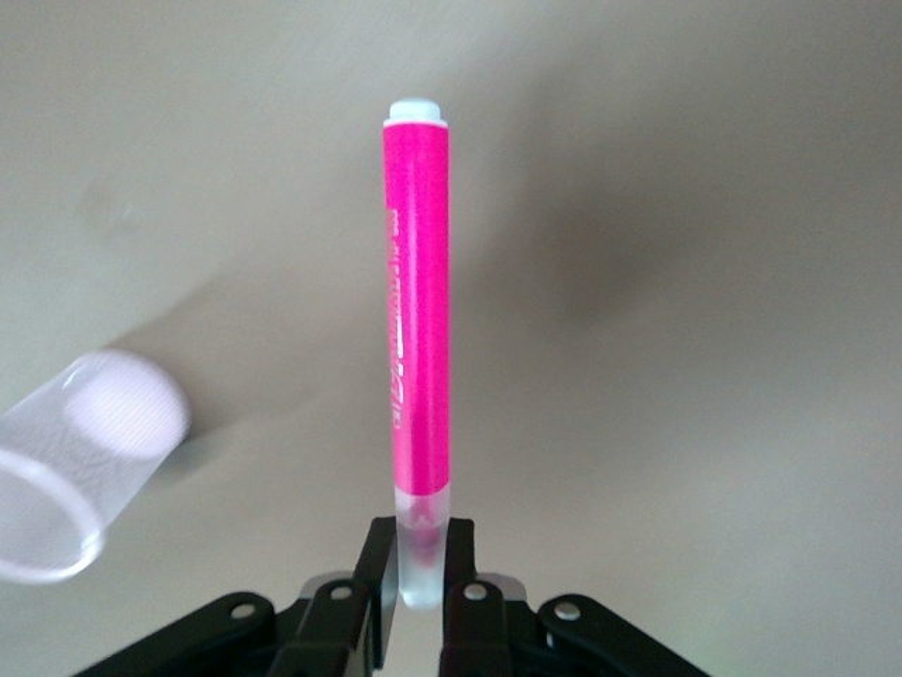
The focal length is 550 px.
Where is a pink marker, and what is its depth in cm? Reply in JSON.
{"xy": [415, 133], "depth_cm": 12.0}
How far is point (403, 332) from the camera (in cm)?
13.4
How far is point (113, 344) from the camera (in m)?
0.327
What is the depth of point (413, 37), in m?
0.230
